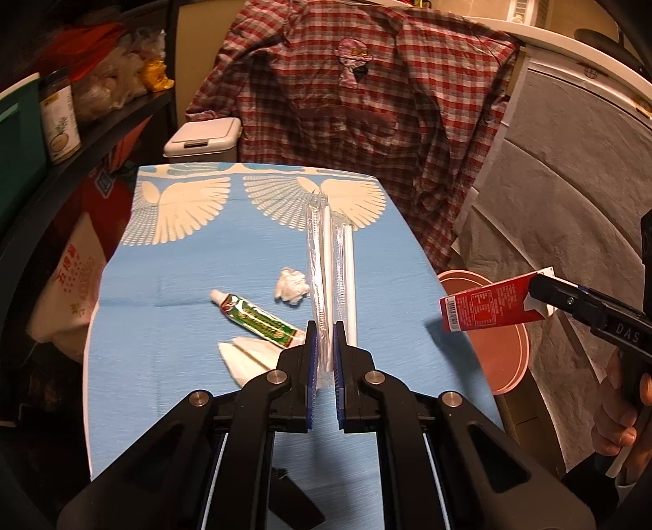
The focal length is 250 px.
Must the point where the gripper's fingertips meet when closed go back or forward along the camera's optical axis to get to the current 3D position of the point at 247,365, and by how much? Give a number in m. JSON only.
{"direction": "forward", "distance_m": 0.070}

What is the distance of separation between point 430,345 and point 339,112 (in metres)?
0.632

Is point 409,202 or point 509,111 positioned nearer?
point 509,111

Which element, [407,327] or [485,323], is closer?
[485,323]

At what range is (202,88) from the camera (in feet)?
1.719

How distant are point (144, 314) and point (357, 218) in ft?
1.138

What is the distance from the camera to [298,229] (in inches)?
14.77

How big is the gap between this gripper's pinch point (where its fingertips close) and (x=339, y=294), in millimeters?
23

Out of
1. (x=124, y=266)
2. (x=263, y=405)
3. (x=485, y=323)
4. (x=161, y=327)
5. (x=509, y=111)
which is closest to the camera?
(x=263, y=405)

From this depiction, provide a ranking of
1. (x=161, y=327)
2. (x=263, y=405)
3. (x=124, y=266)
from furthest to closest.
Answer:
1. (x=124, y=266)
2. (x=161, y=327)
3. (x=263, y=405)

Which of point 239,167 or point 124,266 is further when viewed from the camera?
point 239,167

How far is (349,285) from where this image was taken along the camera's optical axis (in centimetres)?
14.2

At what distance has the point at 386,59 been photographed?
46.2 cm

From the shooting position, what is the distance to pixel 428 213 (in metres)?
0.687

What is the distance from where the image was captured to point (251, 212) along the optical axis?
380mm

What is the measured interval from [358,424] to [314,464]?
0.551 ft

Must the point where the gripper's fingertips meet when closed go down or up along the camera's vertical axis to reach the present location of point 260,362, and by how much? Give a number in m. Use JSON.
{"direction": "down", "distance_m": 0.048}

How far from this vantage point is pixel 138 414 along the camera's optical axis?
15.9cm

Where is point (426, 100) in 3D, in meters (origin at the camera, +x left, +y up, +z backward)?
(-0.237, 0.393, -0.471)

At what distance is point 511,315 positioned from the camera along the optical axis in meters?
0.164

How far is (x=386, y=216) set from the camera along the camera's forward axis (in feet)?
1.405

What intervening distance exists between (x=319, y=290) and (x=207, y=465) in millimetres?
106

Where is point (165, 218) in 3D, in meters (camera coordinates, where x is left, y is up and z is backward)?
(0.255, 0.074, -0.334)

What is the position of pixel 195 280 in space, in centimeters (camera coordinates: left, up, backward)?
(15.9, -1.8, -27.5)

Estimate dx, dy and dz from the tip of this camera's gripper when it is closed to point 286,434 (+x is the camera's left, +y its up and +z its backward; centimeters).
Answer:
(3.5, -11.6, -5.4)

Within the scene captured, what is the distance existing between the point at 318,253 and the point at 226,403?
0.333 feet

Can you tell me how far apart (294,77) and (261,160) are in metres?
0.297
